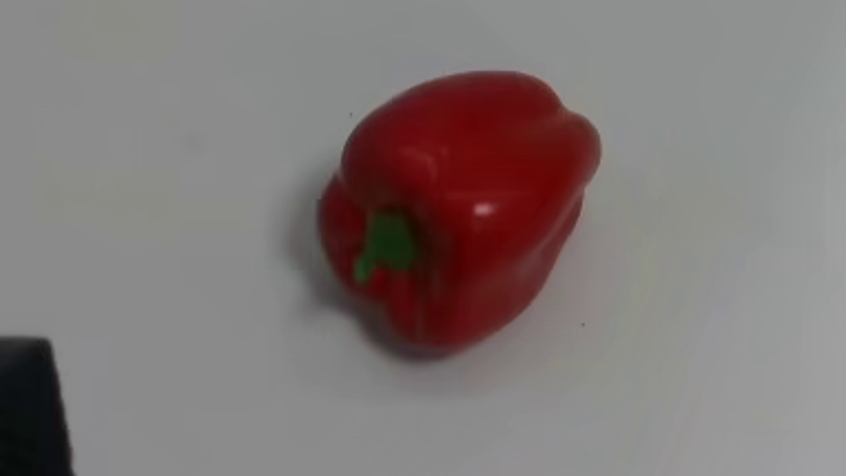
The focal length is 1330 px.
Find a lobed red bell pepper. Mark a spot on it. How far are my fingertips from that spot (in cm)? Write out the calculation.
Where the fingertips would meet: pixel (652, 444), depth ~ 12.0 cm
Lobed red bell pepper: pixel (461, 207), depth ~ 37.2 cm
Ahead = object depth - fingertip depth = 37.2 - 12.0 = 25.2 cm
Right of the fingertips ~ -4.3 cm
Down from the fingertips ~ -0.1 cm
Distance = sqrt(ahead**2 + right**2 + down**2) = sqrt(25.2**2 + (-4.3)**2 + (-0.1)**2) = 25.6 cm
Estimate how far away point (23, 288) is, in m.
0.415
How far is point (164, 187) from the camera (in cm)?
44.4
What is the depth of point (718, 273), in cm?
43.9
